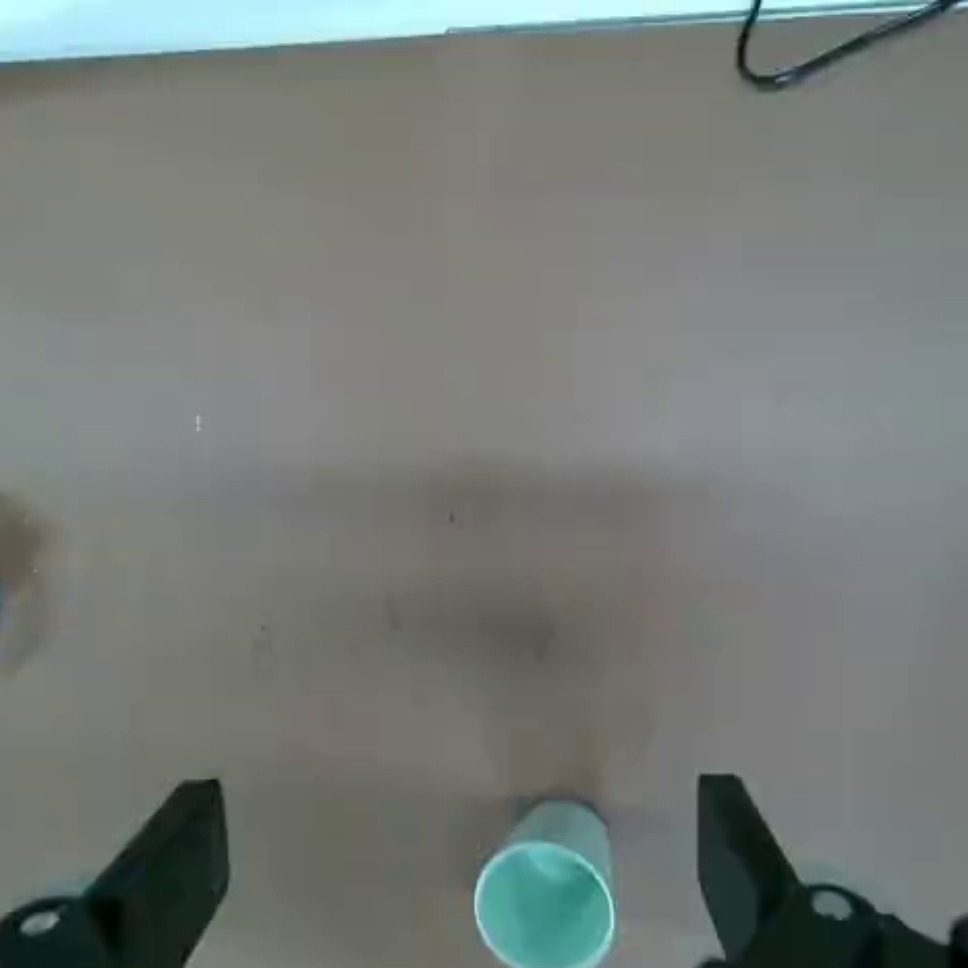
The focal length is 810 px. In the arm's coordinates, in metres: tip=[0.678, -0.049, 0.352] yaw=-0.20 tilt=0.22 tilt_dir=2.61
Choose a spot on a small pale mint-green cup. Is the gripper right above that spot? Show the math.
Small pale mint-green cup: pixel (544, 906)
Going straight down, the gripper lands at: (616, 562)
Gap right in the picture ≈ -0.040 m
Gap up in the picture ≈ -0.206 m
Picture right, in the arm's axes = (cos(yaw), sin(yaw)) = (cos(-0.20), sin(-0.20)) = (0.980, -0.199)
Picture up, in the arm's axes = (-sin(yaw), cos(yaw)) = (0.199, 0.980)
Move = gap right · picture right + gap up · picture up = -0.040 · (0.980, -0.199) + (-0.206) · (0.199, 0.980) = (-0.080, -0.194) m
Goal = tip + move = (0.678, -0.049) + (-0.080, -0.194) = (0.598, -0.243) m
Distance to move = √((-0.080)² + (-0.194)²) = 0.210 m
Lined up (within 0.02 m)? 0.210 ≥ 0.02, so no
